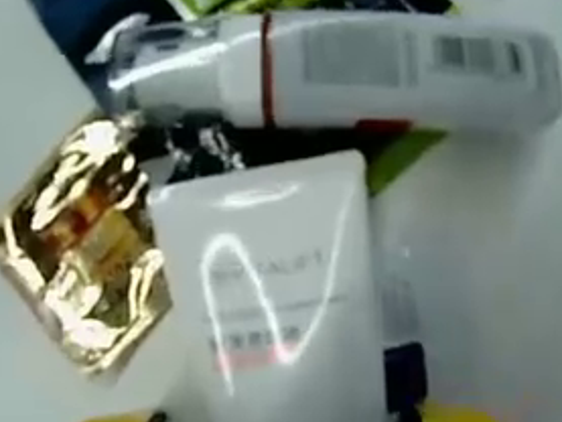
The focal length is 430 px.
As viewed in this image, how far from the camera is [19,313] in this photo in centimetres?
12.4

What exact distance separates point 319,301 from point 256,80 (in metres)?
0.057

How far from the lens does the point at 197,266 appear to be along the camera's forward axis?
0.366 ft

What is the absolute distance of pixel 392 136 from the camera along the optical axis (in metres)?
0.130

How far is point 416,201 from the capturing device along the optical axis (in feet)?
0.426

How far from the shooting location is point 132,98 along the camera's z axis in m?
0.109

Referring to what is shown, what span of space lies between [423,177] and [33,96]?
0.136 metres

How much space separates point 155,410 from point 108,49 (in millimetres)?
119

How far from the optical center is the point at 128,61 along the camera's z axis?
0.109 m

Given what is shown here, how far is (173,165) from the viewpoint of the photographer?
127mm

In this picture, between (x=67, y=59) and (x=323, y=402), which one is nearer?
(x=323, y=402)

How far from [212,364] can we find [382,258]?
0.058 m

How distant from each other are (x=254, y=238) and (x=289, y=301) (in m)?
0.018

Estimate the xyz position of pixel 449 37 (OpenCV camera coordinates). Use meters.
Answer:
(0.043, -0.045, 0.099)

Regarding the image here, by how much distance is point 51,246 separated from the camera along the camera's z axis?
12.3cm

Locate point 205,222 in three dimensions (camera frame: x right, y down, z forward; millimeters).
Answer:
(-20, 3, 114)

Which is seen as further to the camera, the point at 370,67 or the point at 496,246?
the point at 496,246

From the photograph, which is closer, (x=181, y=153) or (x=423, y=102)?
(x=423, y=102)

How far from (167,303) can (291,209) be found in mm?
47

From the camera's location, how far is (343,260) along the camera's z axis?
111mm

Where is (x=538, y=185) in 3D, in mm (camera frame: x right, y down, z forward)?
(90, -10, 131)
